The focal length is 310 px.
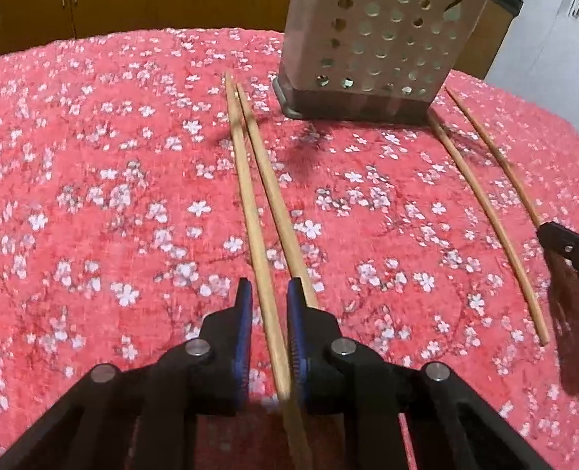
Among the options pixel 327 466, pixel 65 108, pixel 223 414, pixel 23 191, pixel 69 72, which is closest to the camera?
pixel 223 414

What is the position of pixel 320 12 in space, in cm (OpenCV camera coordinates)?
(2.0, -12.5, 14.1)

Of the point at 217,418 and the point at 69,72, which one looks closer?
the point at 217,418

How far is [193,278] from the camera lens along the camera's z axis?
0.427 ft

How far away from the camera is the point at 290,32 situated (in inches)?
6.96

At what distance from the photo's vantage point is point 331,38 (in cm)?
15.8

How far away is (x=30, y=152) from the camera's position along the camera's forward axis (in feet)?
0.479

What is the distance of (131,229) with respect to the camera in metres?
0.135

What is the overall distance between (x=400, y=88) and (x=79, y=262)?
23.4 centimetres

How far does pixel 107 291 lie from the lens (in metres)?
0.117

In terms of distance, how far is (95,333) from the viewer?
106mm

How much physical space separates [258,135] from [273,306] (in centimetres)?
10.9

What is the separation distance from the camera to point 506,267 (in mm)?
168

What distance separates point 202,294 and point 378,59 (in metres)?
0.179

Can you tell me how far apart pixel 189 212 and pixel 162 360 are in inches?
3.54

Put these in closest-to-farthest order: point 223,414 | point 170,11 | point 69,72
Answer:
point 223,414, point 69,72, point 170,11

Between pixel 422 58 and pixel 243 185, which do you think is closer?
pixel 243 185

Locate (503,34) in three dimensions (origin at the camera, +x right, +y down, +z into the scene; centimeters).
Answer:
(134.2, -117.4, 123.2)

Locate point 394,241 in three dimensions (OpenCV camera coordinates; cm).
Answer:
(5.7, 0.4, 16.1)

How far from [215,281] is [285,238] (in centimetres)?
3.9

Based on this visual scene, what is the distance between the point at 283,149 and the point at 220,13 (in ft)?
4.008

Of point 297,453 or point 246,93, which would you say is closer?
point 297,453

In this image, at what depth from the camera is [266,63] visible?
0.802ft
